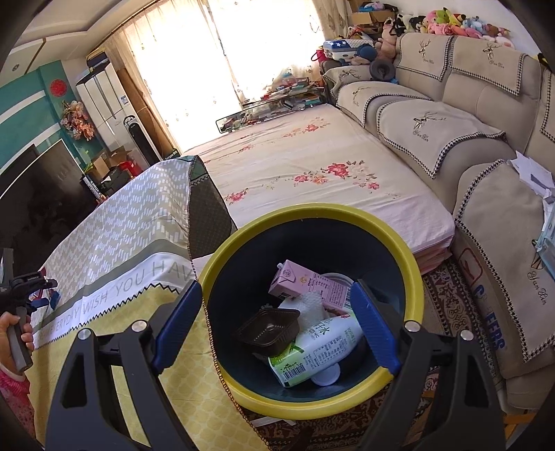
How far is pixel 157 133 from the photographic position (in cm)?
225.5

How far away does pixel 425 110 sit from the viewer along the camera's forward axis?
2.477ft

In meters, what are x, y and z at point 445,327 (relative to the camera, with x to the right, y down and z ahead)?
(0.672, 0.396, 0.572)

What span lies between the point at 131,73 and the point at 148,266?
3050mm

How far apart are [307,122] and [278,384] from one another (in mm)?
1946

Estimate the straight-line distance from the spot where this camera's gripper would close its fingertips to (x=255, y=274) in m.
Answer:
0.164

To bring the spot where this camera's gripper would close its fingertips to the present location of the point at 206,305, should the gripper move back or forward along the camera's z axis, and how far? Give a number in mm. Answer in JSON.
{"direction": "forward", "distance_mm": 90}

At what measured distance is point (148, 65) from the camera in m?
1.735

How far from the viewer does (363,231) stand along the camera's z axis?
0.747ft

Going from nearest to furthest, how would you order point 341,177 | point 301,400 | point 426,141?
point 301,400, point 426,141, point 341,177

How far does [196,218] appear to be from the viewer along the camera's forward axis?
522mm

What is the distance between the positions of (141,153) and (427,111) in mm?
2643

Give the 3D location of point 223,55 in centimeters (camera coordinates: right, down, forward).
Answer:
(-60.5, -202.3, 185.4)

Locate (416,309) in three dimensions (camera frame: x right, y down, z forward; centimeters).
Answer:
(11.6, 6.8, 13.8)

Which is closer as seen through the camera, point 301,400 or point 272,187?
point 301,400

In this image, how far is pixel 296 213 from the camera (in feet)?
0.870

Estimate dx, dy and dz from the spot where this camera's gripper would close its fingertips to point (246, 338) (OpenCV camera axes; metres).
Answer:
(-0.034, 0.093, 0.093)

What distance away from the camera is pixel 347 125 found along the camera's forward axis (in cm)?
148.9

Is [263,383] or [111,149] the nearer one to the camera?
[263,383]

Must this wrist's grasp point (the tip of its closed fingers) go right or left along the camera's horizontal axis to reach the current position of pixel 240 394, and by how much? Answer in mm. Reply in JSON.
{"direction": "left", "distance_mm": 30}

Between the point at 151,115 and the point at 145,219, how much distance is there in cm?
274.5

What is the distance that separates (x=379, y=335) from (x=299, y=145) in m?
1.532

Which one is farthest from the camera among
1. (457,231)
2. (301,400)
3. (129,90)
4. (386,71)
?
(129,90)

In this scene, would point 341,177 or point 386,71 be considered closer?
point 341,177

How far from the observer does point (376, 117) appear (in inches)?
42.40

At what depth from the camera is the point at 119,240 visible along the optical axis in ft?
0.913

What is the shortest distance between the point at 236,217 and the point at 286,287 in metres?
0.856
